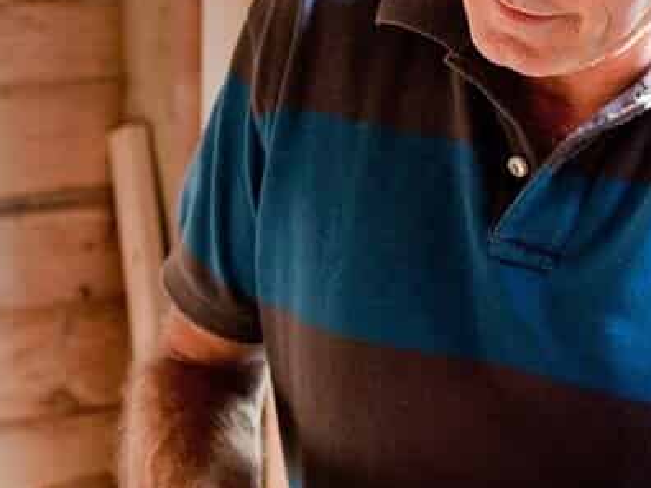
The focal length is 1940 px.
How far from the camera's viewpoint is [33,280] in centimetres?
215

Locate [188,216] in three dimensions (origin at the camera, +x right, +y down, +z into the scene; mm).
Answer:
(-99, -20, 1390)

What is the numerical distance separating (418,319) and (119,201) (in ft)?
3.15

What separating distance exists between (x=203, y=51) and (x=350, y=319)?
0.90 metres

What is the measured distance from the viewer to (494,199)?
1.23 meters

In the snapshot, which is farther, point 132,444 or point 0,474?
point 0,474

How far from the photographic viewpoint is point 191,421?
1368mm

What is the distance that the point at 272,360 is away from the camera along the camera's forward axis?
1363mm

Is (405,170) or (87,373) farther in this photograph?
(87,373)

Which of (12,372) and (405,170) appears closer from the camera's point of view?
(405,170)

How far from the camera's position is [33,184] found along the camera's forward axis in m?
2.13

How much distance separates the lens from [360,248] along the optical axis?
1271 millimetres

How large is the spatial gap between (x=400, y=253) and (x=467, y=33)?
147 mm

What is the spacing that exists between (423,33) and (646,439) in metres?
0.29

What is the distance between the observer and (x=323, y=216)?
129 cm

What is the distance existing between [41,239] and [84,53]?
0.21m

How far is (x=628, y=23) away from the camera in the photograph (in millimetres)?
1138

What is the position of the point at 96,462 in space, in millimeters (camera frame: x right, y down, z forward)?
(-268, 256, 2254)

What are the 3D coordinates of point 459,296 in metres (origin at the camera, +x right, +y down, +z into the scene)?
(0.08, 0.03, 1.25)

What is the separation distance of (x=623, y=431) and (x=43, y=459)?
1.12m

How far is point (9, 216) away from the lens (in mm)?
2117
